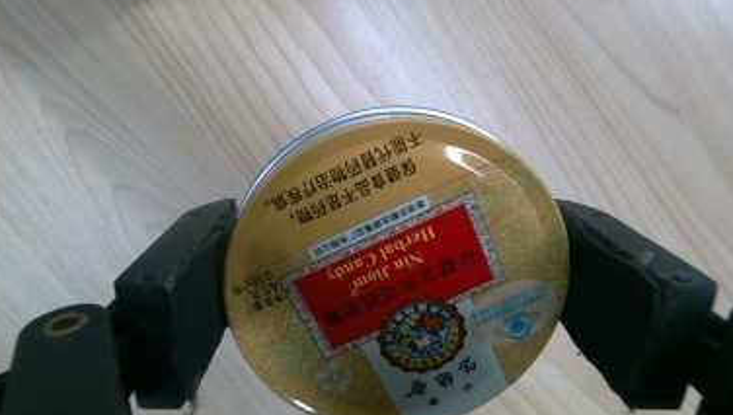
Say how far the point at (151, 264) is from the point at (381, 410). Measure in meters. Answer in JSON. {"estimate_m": 0.050}
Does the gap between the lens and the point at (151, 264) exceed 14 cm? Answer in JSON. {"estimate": false}
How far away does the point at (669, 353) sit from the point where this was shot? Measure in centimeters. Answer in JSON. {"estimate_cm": 6.7}
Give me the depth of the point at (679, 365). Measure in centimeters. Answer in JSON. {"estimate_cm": 6.8}
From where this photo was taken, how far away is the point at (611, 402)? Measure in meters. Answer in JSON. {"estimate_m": 0.216}
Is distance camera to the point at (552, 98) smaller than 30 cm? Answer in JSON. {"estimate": true}
